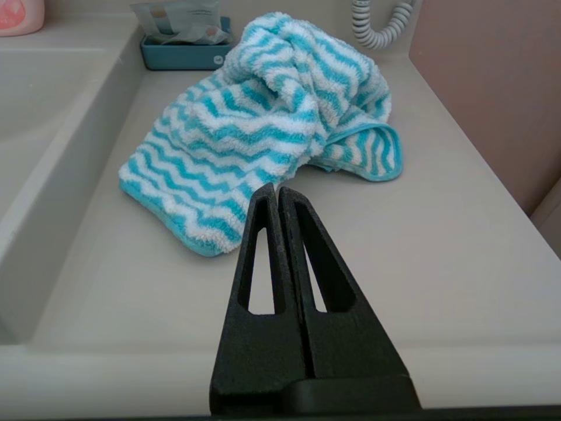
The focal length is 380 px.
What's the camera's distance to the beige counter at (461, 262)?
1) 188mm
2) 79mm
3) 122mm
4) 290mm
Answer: 4)
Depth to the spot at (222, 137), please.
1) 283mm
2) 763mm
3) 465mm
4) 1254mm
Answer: 1)
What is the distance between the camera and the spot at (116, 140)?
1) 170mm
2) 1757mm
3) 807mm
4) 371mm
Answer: 4)
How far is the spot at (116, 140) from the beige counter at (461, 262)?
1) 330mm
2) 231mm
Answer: 1)
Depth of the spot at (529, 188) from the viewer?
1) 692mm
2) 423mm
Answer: 1)
